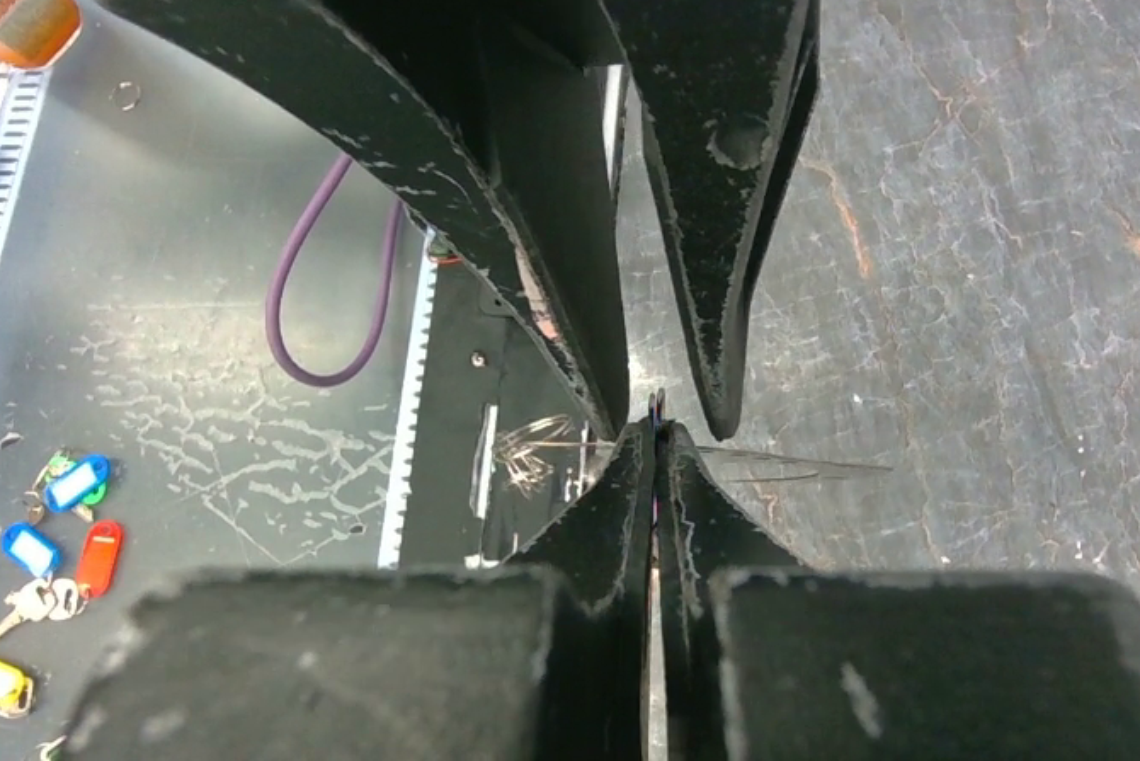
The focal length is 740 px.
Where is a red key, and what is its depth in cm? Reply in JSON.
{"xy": [104, 535], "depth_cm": 48.4}
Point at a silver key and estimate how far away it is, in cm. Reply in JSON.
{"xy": [29, 600], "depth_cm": 48.1}
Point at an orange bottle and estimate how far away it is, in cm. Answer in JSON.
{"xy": [14, 16], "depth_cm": 53.5}
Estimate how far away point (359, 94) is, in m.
0.09
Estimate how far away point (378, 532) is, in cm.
46.6
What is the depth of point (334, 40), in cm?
7.9
